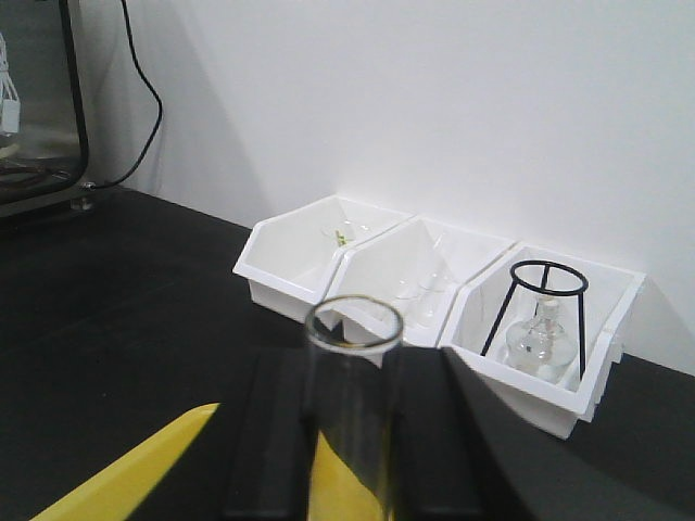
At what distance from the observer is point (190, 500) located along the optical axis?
0.227 ft

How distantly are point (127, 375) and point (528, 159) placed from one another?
1.828ft

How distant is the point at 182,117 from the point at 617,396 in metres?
0.895

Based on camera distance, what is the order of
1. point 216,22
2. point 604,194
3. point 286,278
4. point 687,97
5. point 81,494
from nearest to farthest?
point 81,494, point 687,97, point 604,194, point 286,278, point 216,22

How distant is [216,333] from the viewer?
2.307 feet

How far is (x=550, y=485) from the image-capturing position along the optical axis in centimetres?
6.9

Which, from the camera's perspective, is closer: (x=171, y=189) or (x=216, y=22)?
(x=216, y=22)

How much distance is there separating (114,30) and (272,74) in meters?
0.438

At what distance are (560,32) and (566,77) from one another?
0.052m

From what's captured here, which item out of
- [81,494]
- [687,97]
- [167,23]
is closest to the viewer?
[81,494]

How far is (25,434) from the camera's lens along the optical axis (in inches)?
20.74

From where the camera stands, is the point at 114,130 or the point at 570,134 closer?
the point at 570,134

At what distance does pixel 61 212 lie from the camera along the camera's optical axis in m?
1.093

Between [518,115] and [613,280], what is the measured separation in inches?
9.31

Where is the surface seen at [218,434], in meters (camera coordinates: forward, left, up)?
(0.084, 0.020, -0.030)

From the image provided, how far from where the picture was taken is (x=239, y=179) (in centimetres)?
103.5

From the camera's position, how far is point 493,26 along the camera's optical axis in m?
0.676

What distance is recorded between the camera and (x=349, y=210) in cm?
88.3

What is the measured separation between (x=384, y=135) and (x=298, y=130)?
0.569 feet

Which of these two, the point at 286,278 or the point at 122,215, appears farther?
the point at 122,215

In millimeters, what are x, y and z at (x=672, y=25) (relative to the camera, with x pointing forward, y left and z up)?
(569, -343, 229)

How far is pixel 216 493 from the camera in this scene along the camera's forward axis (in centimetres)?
7.1

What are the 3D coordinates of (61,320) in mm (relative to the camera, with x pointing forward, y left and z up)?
(721, 381, -105)
